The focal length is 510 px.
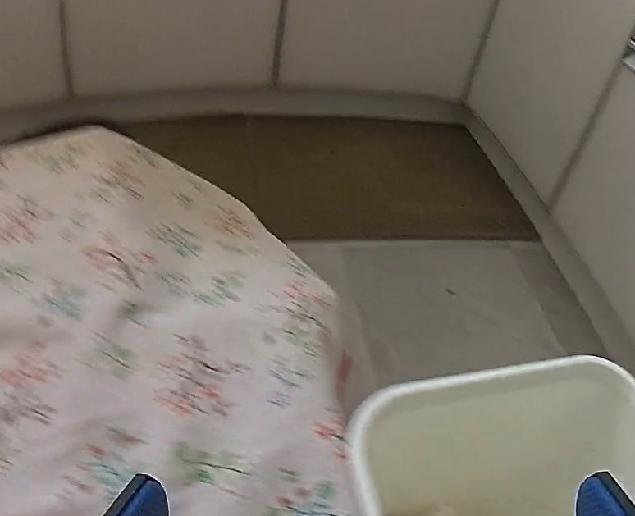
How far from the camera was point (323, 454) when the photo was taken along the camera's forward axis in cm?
25.4

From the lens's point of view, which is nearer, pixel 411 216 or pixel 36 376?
pixel 36 376

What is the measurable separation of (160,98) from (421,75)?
52.2 centimetres

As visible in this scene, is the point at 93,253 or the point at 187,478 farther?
the point at 93,253

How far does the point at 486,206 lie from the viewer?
896 millimetres

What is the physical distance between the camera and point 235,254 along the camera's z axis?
16.12 inches

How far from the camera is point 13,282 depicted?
1.029ft

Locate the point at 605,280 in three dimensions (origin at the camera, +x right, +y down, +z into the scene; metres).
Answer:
(0.402, 0.021, 0.629)

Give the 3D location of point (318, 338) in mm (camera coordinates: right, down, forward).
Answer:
(1, 52, 326)

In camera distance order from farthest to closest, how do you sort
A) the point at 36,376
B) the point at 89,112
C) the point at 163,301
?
the point at 89,112 → the point at 163,301 → the point at 36,376

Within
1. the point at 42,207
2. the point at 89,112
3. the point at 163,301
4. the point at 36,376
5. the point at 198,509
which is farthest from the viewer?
the point at 89,112

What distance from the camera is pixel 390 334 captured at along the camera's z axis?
0.66 meters

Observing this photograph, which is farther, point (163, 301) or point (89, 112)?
point (89, 112)

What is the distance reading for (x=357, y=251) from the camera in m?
0.77

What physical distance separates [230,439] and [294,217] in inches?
22.73

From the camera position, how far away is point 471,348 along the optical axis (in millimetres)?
654

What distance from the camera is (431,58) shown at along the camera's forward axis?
0.96 metres

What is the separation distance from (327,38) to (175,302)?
2.396 feet

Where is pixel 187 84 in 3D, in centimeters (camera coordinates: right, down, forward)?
(-25.5, -34.1, 92.4)

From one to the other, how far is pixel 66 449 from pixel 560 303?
0.73 meters

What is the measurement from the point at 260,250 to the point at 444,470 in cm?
23.6

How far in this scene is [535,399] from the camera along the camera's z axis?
317 mm

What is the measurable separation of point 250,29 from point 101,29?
0.28 meters
